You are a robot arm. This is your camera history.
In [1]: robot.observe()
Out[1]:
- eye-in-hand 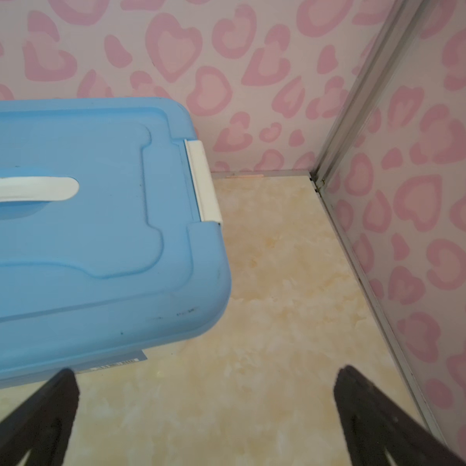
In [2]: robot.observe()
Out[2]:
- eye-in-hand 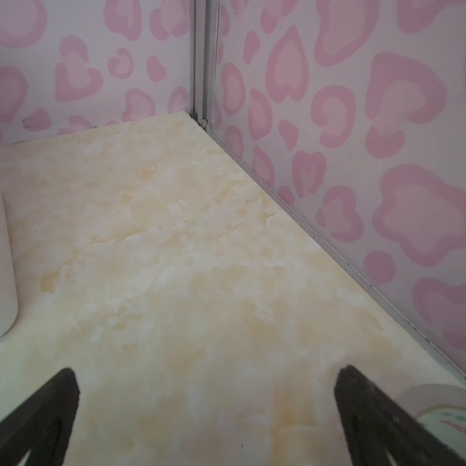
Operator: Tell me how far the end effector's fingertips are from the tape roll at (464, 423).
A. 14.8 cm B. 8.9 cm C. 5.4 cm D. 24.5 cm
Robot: A
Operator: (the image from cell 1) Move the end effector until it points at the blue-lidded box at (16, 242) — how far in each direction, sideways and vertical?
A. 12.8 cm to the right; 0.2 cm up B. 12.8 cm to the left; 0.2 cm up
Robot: B
